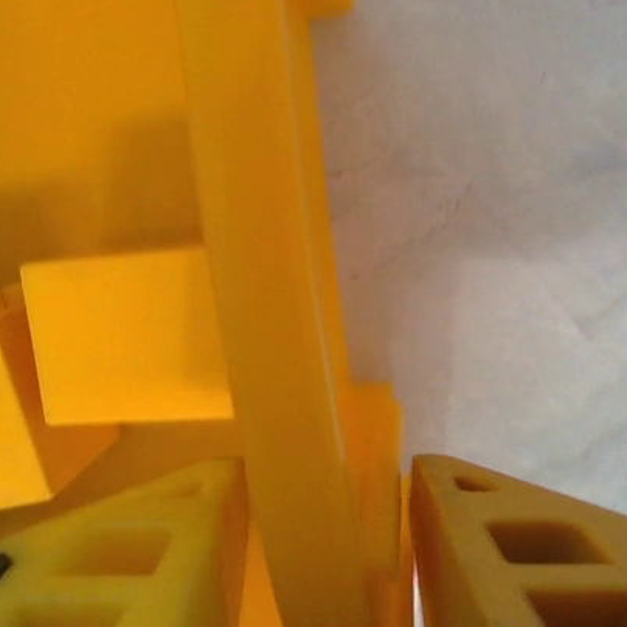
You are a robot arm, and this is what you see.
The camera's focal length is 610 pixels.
jaw tip to the yellow bin at (266, 196) distance: 5 cm
